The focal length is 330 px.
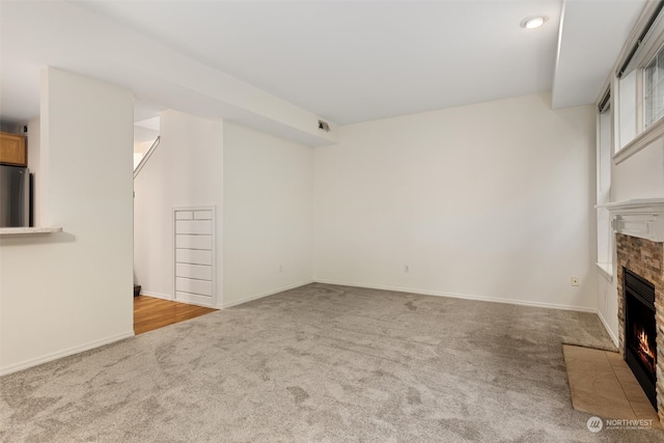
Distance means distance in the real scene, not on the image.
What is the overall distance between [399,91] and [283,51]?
177 centimetres

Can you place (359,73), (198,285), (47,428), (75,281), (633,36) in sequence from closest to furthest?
(47,428) → (633,36) → (75,281) → (359,73) → (198,285)

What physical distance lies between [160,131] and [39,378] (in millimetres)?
3657

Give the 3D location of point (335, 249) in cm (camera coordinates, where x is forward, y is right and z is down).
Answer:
(617, 7, 52)

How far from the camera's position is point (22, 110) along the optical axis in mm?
4441

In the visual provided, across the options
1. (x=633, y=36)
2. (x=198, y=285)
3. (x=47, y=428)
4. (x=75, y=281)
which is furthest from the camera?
(x=198, y=285)

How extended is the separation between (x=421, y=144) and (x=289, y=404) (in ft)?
14.2

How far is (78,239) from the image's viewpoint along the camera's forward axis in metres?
3.02

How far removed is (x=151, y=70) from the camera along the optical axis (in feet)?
10.2

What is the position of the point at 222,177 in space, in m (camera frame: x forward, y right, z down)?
(4.55, -1.49, -0.59)

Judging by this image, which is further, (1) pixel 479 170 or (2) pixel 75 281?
(1) pixel 479 170

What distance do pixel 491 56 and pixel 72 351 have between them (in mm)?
4902

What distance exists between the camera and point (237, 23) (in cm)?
286

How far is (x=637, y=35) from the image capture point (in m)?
2.48

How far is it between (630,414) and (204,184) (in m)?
4.78

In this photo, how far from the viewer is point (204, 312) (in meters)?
4.32

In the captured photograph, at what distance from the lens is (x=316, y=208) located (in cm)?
639

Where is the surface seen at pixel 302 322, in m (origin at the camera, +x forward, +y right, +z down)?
(3.85, -0.34, 1.16)

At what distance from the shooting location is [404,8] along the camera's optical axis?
2.66m

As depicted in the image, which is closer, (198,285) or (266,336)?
(266,336)

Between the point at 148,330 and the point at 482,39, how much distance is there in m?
4.48

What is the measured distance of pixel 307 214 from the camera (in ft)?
20.6
